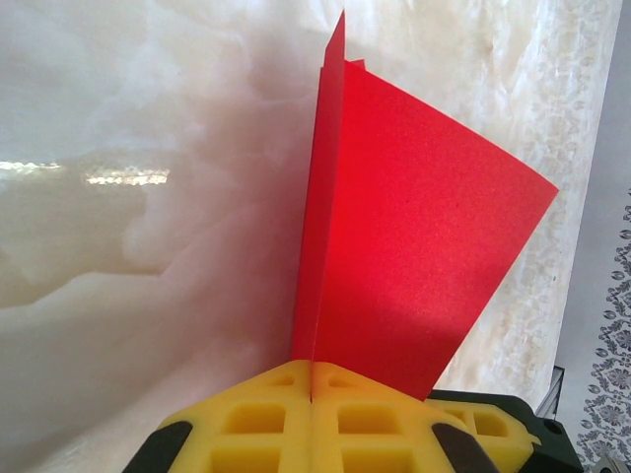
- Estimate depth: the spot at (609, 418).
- about 0.575 m
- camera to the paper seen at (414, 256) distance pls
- about 0.113 m
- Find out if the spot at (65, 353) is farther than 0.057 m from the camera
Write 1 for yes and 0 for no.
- 1
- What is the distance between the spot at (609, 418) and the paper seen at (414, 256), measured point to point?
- about 0.678 m
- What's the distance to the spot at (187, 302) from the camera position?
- about 0.100 m
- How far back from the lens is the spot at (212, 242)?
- about 0.102 m
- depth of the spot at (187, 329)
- about 0.101 m
